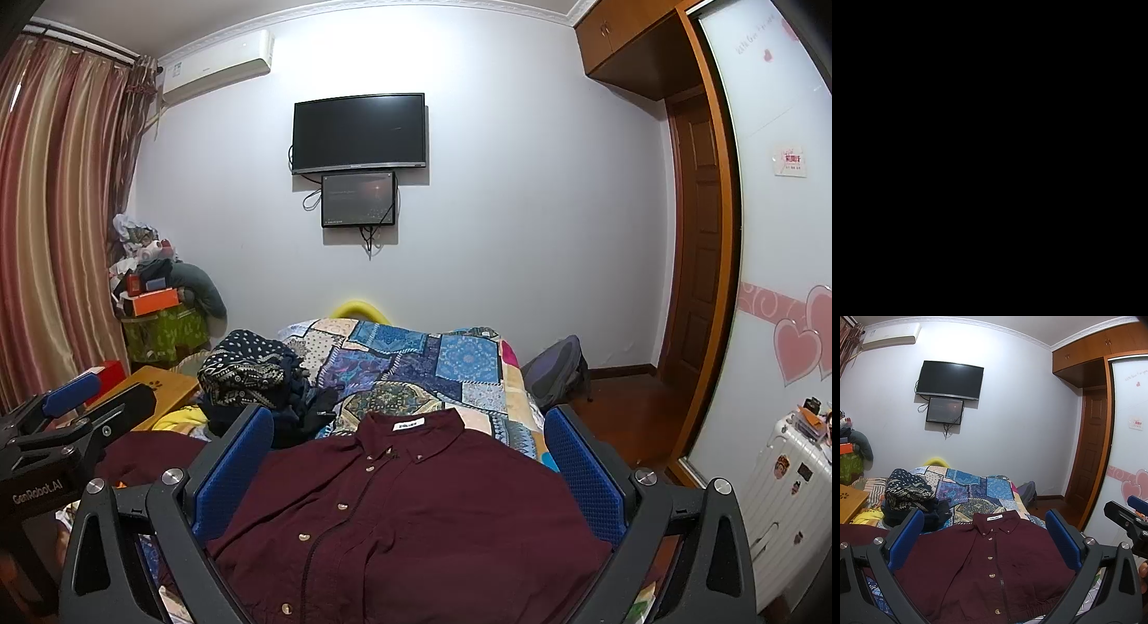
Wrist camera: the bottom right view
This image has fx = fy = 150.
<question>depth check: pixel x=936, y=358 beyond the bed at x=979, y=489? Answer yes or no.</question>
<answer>Yes</answer>
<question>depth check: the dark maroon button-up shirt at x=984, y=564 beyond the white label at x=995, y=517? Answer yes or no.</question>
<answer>No</answer>
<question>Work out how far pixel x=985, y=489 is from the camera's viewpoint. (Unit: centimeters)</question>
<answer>99 cm</answer>
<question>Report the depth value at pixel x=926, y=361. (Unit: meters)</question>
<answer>1.21 m</answer>
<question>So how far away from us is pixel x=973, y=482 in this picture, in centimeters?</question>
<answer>99 cm</answer>
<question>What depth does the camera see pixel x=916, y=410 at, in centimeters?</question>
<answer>141 cm</answer>
